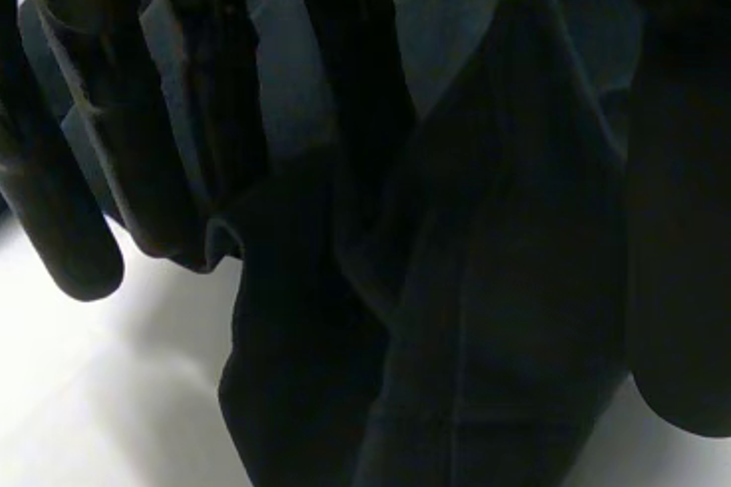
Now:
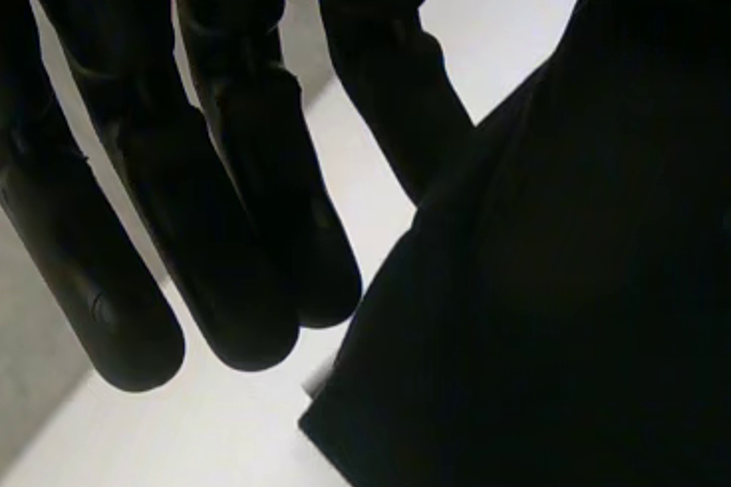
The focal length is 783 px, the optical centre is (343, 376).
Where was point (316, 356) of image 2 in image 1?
hidden
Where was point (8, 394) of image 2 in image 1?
out of view
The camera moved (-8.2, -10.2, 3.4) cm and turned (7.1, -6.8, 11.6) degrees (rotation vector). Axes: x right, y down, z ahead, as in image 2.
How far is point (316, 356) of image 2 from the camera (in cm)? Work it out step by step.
In image 1: hidden, so can't triangulate
Estimated depth: about 46.6 cm
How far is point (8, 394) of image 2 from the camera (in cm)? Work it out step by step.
In image 1: out of view, so can't triangulate
Estimated depth: about 62.4 cm
